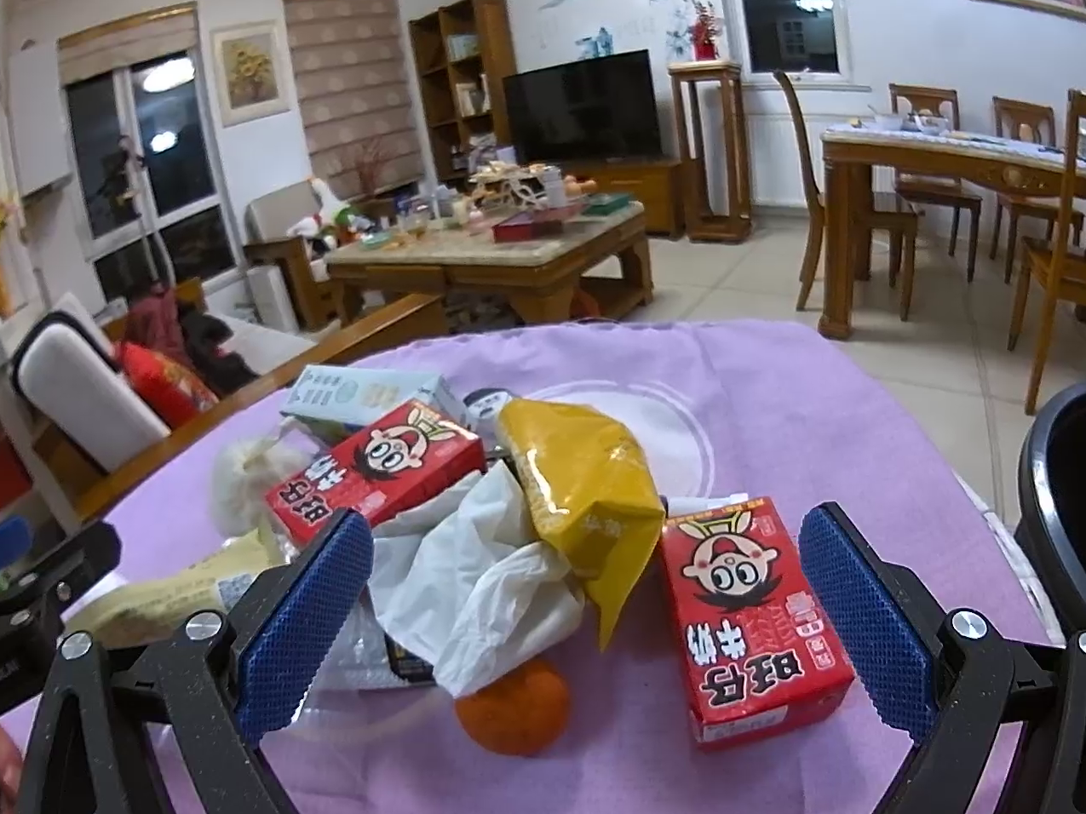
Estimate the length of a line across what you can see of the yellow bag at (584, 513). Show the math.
Actual size ≈ 4.3 cm
Edge pixels: (534, 532), (656, 487)
Apparent size = sqrt((656 - 534)^2 + (532 - 487)^2) = 130 px
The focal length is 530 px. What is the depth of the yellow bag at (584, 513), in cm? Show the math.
Distance from the camera = focal length * actual size / apparent size = 530 * 4.3 / 130 = 17.5 cm
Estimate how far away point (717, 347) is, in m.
0.342
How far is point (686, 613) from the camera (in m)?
0.149
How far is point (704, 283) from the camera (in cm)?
246.5
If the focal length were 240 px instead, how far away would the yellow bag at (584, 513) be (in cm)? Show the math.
Distance from the camera = focal length * actual size / apparent size = 240 * 4.3 / 130 = 7.9 cm
